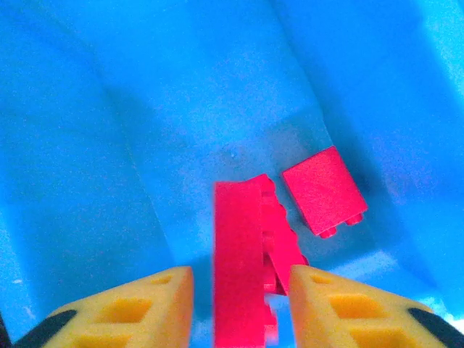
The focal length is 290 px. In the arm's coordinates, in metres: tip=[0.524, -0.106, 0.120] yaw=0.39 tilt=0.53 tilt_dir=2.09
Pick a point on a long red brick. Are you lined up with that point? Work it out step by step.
Long red brick: at (238, 246)
Going straight down, the gripper lands at: (239, 281)
Offset right in the picture ≈ 0.000 m
Offset up in the picture ≈ 0.013 m
Picture right, in the arm's axes = (cos(yaw), sin(yaw)) = (cos(0.39), sin(0.39)) = (0.925, 0.380)
Picture up, in the arm's axes = (-sin(yaw), cos(yaw)) = (-0.380, 0.925)
Move = offset right × picture right + offset up × picture up = 0.000 × (0.925, 0.380) + 0.013 × (-0.380, 0.925) = (-0.005, 0.012) m
Target = tip + move = (0.524, -0.106) + (-0.005, 0.012) = (0.519, -0.094) m
Distance to move = √((-0.005)² + 0.012²) = 0.013 m
Lined up (within 0.02 m)? 0.013 < 0.02, so yes
